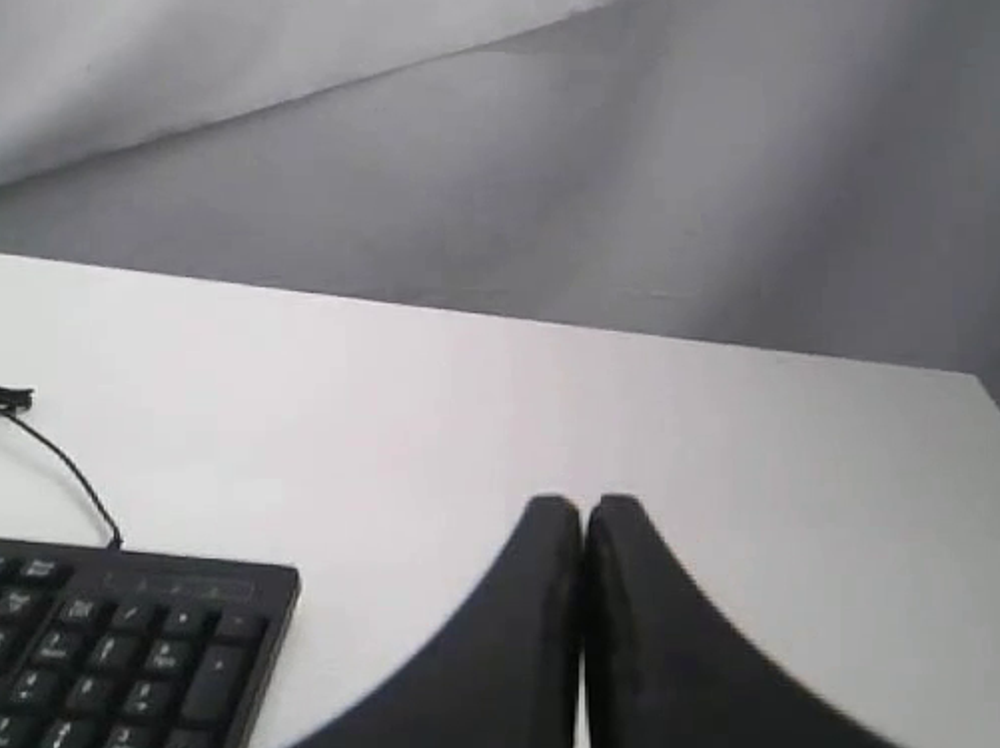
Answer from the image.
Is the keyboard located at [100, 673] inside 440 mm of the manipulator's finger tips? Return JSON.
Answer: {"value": true}
